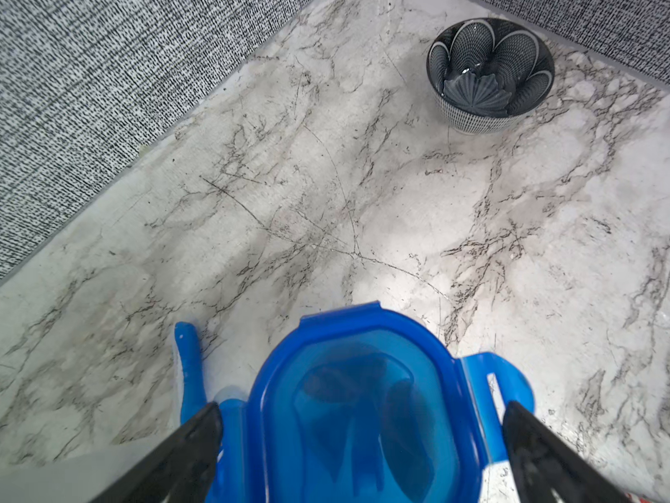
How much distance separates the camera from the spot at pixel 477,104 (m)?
Approximately 0.290 m.
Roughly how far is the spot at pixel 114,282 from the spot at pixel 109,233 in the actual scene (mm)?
The distance is about 53 mm.
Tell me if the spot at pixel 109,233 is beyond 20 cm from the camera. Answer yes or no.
yes
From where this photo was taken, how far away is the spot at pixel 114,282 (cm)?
The spot at pixel 114,282 sits about 29.3 cm away.
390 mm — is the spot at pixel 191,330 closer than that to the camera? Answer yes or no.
yes
